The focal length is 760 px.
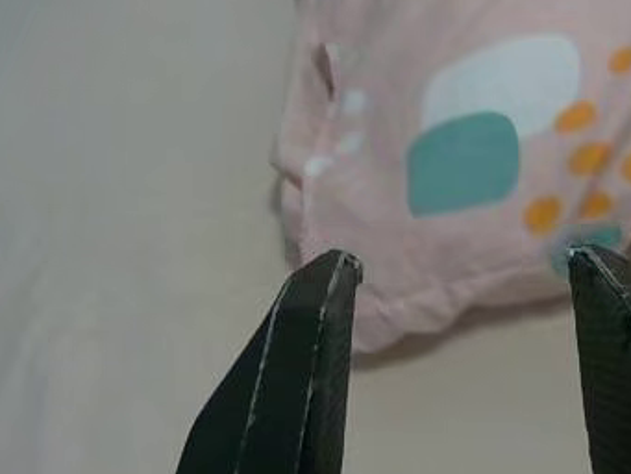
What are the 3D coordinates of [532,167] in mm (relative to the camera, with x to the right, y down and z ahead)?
(90, -29, 306)

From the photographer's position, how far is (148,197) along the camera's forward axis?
50.6 centimetres

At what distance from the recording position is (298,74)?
45.4 centimetres

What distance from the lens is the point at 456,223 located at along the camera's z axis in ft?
1.038

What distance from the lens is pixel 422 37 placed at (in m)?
0.348

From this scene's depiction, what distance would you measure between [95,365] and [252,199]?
0.429ft

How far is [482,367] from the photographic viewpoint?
36.7cm

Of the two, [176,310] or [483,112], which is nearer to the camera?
[483,112]

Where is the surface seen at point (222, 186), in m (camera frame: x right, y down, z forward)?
(-0.058, -0.033, 0.492)

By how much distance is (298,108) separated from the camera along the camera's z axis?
420 mm

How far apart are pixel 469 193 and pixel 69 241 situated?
0.288 meters

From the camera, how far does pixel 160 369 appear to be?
1.386ft

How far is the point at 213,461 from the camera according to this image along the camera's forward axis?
0.071m

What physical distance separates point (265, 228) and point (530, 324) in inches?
6.70

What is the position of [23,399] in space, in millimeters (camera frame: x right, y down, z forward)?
(-156, 86, 435)

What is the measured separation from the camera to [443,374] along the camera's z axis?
37.1 centimetres

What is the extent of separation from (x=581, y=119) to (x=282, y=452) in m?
0.264

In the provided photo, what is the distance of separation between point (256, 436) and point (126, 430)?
1.159 feet

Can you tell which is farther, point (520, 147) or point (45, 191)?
point (45, 191)

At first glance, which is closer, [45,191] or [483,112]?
[483,112]

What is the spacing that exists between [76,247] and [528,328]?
0.939 feet
